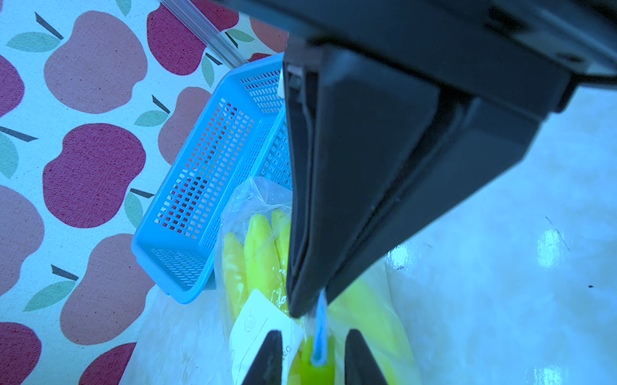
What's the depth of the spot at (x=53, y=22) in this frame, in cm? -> 50.0 cm
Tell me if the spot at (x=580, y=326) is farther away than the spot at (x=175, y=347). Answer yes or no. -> no
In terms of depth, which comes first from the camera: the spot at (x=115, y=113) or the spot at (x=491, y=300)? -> the spot at (x=491, y=300)
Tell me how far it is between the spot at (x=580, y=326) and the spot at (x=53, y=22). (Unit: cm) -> 78.3 cm
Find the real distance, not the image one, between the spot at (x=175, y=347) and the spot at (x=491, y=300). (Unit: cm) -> 45.9 cm
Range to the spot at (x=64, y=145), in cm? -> 51.5 cm
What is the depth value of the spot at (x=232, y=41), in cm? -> 69.3 cm
